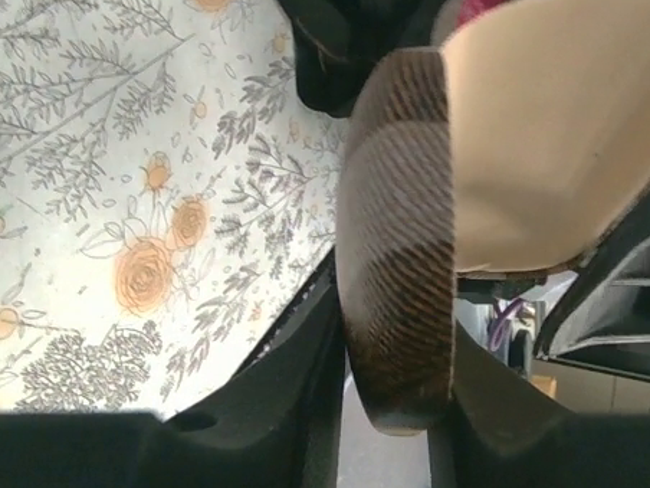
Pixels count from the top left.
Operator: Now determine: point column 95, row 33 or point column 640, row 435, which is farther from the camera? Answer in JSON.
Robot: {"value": "point column 95, row 33"}
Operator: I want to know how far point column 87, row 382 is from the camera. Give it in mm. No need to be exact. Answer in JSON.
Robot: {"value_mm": 316}
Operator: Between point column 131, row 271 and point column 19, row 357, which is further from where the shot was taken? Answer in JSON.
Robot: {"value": "point column 131, row 271"}
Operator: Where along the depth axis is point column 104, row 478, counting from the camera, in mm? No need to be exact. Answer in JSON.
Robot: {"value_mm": 34}
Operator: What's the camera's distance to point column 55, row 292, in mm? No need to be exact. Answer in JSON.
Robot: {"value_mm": 294}
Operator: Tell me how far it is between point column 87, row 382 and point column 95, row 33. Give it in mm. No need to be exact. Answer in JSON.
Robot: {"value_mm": 165}
